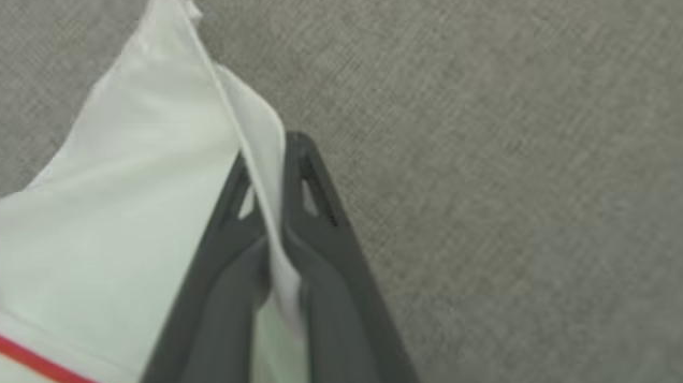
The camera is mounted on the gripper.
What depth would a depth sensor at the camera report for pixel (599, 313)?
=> I'd estimate 0.144 m.
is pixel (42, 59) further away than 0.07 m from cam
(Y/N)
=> Y
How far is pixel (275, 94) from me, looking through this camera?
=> Pixel (275, 94) sits about 0.152 m away.
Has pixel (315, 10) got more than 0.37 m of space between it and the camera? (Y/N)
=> N
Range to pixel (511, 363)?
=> I'd say 0.143 m.
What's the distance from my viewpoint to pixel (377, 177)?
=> Around 0.149 m.
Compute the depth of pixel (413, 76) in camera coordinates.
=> Roughly 0.151 m.
